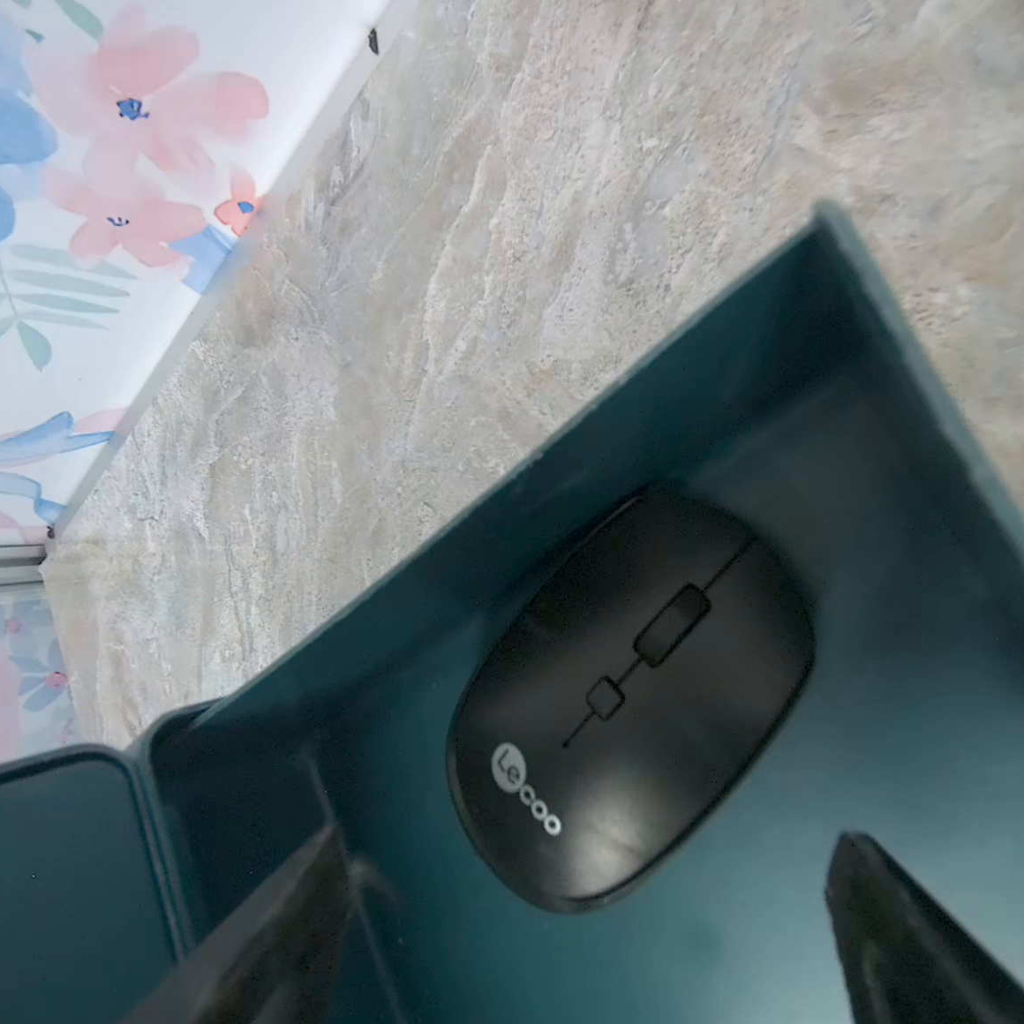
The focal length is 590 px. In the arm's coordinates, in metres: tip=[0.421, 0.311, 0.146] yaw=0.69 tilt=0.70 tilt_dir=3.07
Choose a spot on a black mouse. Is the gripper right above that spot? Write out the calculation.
Black mouse: pixel (630, 693)
Going straight down, the gripper lands at: (690, 790)
Error right in the image ~ -0.012 m
Error up in the image ~ 0.018 m
Image right, in the arm's axes = (cos(yaw), sin(yaw)) = (cos(0.69), sin(0.69)) = (0.771, 0.637)
Image up, in the arm's axes = (-sin(yaw), cos(yaw)) = (-0.637, 0.771)
Move = error right * image right + error up * image up = -0.012 * (0.771, 0.637) + 0.018 * (-0.637, 0.771) = (-0.021, 0.006) m
Goal = tip + move = (0.421, 0.311) + (-0.021, 0.006) = (0.400, 0.317) m
Length of the move = sqrt((-0.021)**2 + 0.006**2) = 0.022 m
Lined up (within 0.02 m)? 0.022 >= 0.02, so no
